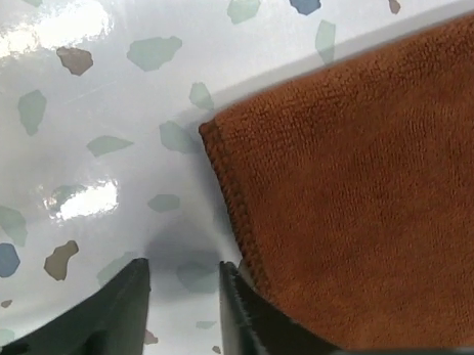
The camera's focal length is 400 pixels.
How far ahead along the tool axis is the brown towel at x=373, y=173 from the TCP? About 18 mm
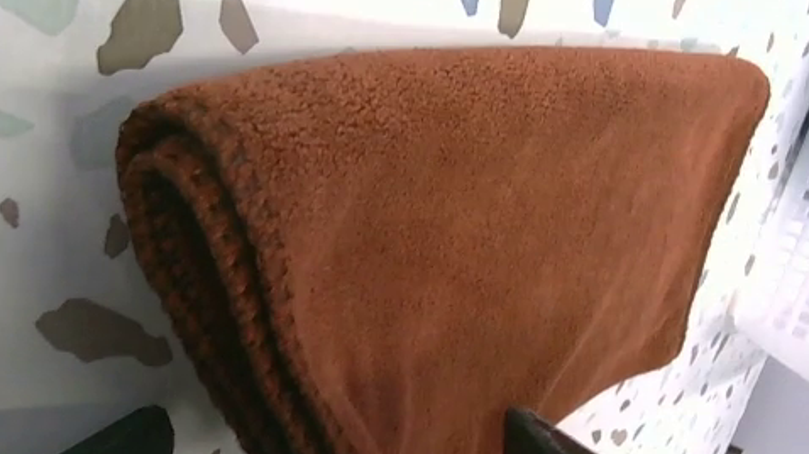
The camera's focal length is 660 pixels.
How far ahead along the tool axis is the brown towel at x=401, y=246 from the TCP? About 35 mm
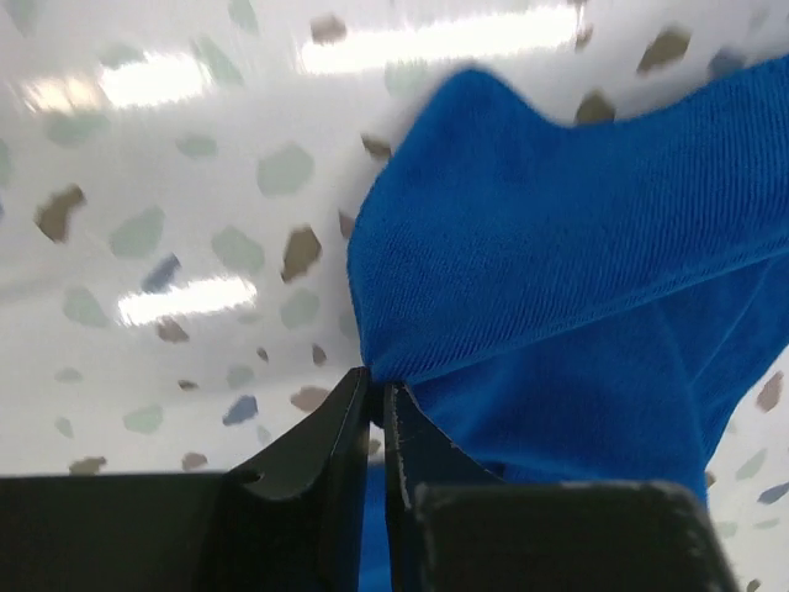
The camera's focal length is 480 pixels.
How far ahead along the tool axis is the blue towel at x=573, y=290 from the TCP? About 22 mm
